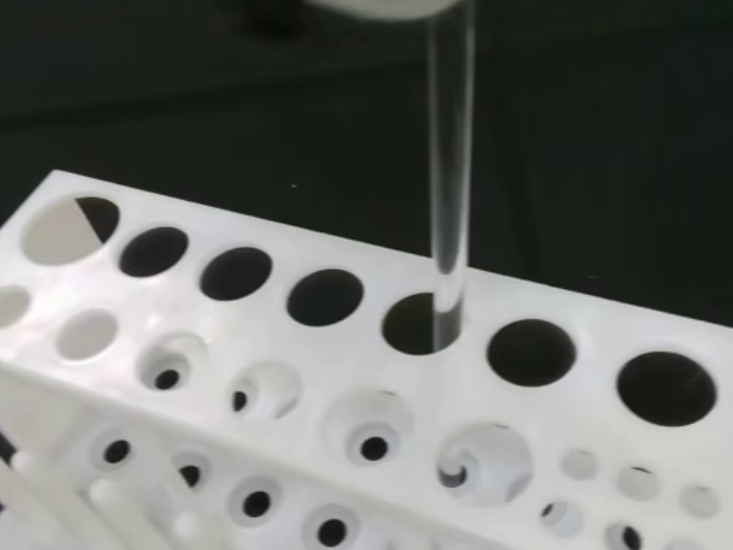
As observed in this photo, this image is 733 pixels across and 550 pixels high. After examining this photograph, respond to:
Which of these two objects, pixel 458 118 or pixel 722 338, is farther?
pixel 722 338

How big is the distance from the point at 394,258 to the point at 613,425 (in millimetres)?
75

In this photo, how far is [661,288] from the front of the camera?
1.067 feet

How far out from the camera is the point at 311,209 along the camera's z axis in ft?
1.256

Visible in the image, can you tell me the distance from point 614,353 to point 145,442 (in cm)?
17.8

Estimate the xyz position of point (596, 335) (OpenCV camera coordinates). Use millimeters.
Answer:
(55, 15, 208)

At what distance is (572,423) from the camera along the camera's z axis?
19.4cm

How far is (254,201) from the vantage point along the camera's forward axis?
39.2 cm

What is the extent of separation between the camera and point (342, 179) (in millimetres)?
393

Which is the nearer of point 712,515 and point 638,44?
point 712,515

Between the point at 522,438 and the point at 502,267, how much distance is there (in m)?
0.155

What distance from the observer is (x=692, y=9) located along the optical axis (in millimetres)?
434

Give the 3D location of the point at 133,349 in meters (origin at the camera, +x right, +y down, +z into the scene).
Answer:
(-0.062, 0.020, 0.230)

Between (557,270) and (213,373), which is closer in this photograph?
(213,373)

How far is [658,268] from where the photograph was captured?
33.1 cm

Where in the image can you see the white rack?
(338,425)

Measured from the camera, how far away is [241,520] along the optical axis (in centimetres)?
28.5

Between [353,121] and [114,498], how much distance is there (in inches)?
9.55

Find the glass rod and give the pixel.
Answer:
(451, 184)
